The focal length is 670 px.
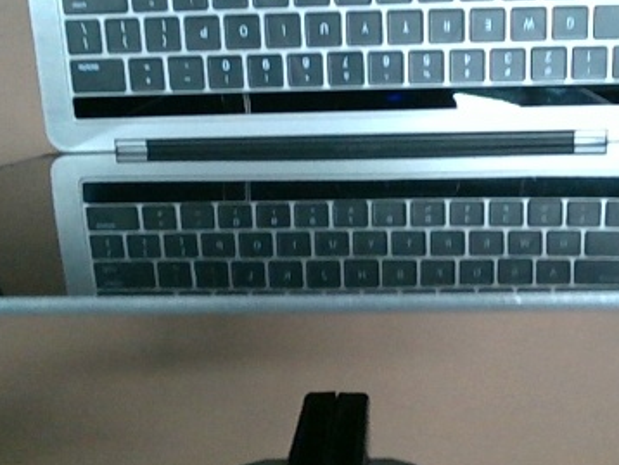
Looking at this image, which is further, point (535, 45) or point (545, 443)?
point (545, 443)

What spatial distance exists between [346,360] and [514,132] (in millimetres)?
147

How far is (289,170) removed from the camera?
0.31m

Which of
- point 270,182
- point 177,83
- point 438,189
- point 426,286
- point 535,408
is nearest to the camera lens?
point 426,286

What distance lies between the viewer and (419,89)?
307 mm

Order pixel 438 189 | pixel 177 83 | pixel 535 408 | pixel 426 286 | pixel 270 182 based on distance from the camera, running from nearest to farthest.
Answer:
pixel 426 286, pixel 438 189, pixel 270 182, pixel 177 83, pixel 535 408

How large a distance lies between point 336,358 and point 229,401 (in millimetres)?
64

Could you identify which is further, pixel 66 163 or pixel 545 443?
pixel 545 443

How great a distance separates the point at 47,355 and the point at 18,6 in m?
0.18

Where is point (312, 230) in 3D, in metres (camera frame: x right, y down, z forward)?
(0.001, -0.001, 0.252)

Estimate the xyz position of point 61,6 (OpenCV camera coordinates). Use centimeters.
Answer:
(-11.5, -10.6, 31.7)

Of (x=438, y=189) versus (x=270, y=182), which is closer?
(x=438, y=189)

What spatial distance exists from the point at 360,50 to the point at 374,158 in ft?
0.17

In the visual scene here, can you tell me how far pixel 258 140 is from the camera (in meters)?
0.32

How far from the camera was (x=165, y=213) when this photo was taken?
0.877 feet

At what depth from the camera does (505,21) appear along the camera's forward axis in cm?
29.4

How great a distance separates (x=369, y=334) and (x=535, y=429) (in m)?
0.10

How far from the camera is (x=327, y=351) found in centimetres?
35.8

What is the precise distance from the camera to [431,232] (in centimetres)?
24.0

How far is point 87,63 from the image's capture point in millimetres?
324

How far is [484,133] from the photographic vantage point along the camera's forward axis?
310 mm

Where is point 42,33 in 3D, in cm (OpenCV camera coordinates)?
(-12.5, -9.4, 32.2)

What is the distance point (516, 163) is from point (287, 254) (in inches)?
4.89
